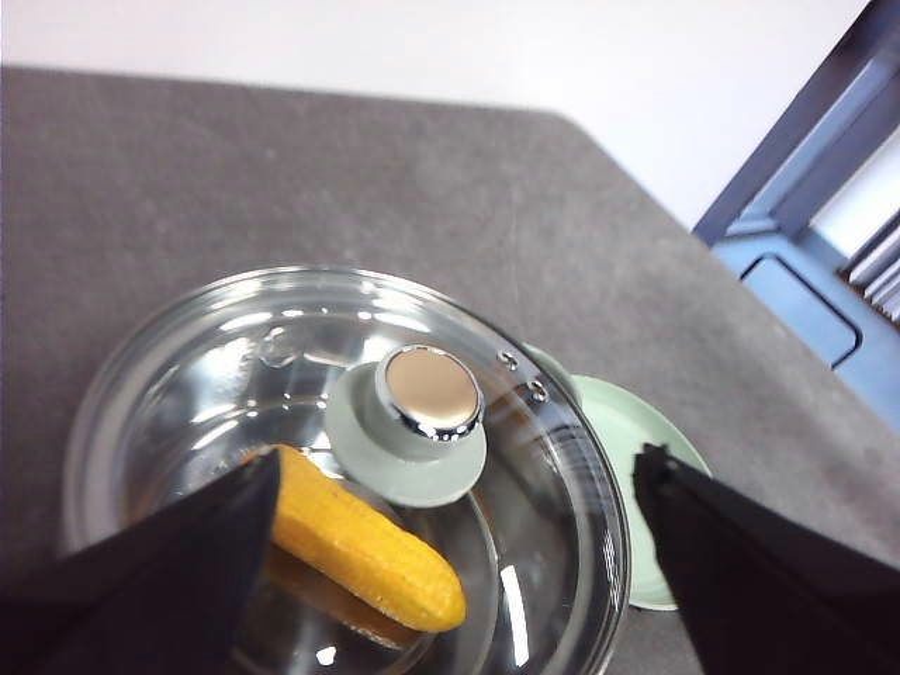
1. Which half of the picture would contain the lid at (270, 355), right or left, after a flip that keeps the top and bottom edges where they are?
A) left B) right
B
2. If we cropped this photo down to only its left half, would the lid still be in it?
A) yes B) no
A
